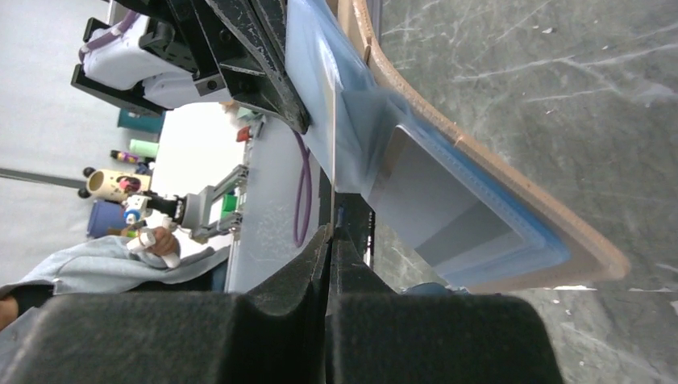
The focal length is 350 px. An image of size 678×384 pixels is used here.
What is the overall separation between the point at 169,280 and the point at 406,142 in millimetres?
1228

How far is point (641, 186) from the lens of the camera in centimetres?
19.6

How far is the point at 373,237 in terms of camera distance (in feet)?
1.318

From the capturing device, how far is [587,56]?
0.236 metres

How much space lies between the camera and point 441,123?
11.4 centimetres

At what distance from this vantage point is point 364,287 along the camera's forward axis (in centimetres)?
8.1

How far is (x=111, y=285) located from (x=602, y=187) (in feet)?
4.013

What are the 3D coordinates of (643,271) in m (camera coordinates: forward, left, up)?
(0.188, -0.169, -0.044)

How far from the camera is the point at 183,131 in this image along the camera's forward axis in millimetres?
2359

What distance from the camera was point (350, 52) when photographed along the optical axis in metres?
0.125

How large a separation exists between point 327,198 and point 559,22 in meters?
0.332

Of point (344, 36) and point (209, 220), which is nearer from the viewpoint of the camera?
point (344, 36)

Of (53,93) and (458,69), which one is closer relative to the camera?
(458,69)

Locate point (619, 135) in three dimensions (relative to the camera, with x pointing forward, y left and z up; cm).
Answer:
(21.0, -17.4, 3.5)

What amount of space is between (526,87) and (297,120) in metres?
0.204

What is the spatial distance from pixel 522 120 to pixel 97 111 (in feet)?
9.223

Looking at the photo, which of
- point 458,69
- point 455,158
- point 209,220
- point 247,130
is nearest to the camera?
point 455,158

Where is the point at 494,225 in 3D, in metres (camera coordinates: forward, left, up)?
(0.126, -0.057, -0.012)

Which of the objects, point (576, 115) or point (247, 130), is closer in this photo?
point (576, 115)

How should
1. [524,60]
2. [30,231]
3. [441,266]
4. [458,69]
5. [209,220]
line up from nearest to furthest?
[441,266], [524,60], [458,69], [209,220], [30,231]

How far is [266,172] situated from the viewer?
755 millimetres

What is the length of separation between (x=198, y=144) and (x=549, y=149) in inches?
89.14

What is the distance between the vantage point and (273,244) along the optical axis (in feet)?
2.101
